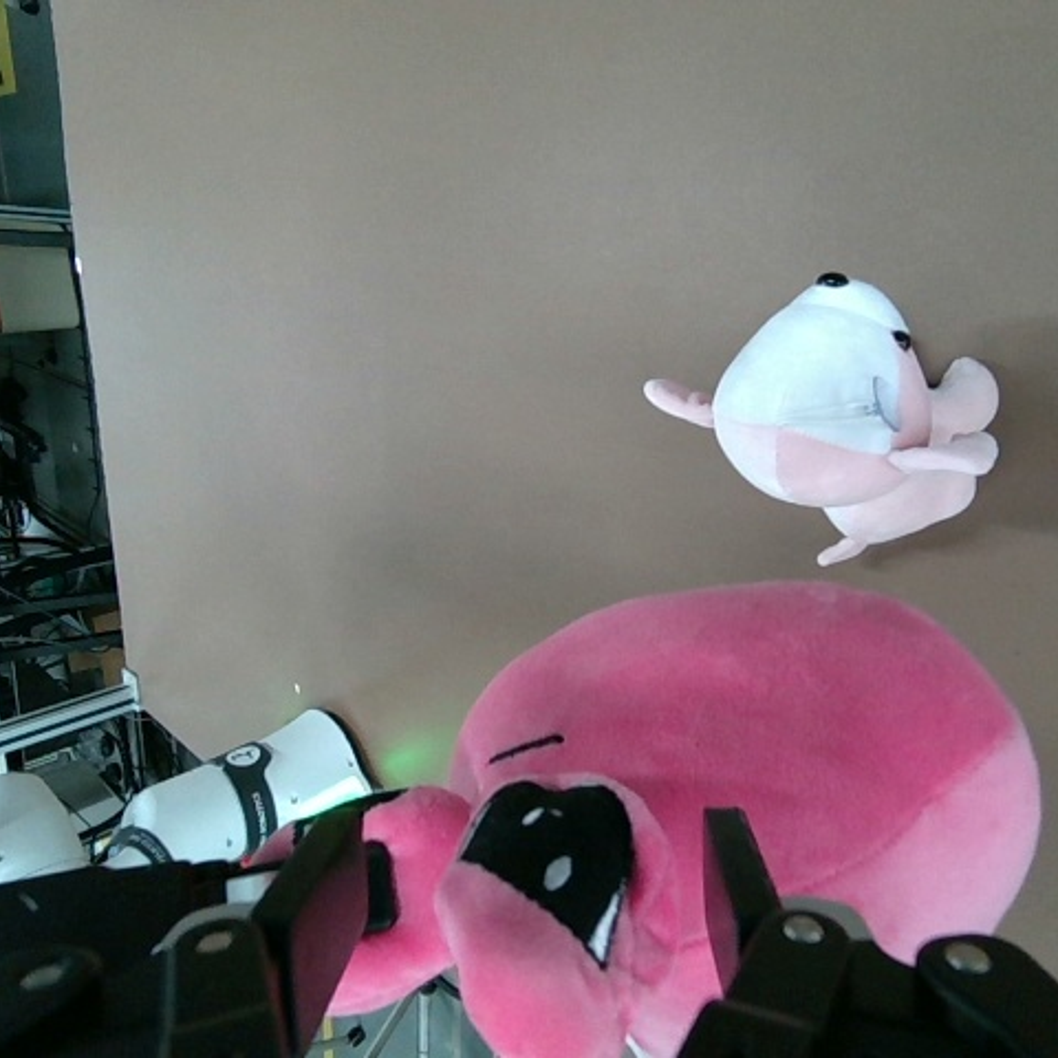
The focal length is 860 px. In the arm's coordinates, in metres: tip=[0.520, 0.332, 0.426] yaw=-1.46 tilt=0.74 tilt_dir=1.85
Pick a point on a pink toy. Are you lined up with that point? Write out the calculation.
Pink toy: at (825, 413)
Spot straight below the gripper: (531, 843)
Error right in the image ≈ -0.070 m (measured in the arm's xy plane; from this camera angle, the point appears right of the landing spot)
Error up in the image ≈ 0.059 m
Image right, in the arm's axes = (cos(yaw), sin(yaw)) = (cos(-1.46), sin(-1.46)) = (0.111, -0.994)
Image up, in the arm's axes = (-sin(yaw), cos(yaw)) = (0.994, 0.111)
Move = error right × image right + error up × image up = -0.070 × (0.111, -0.994) + 0.059 × (0.994, 0.111) = (0.051, 0.076) m
Goal = tip + move = (0.520, 0.332) + (0.051, 0.076) = (0.571, 0.408) m
Length of the move = √(0.051² + 0.076²) = 0.092 m
Lined up (within 0.02 m)? 0.092 ≥ 0.02, so no
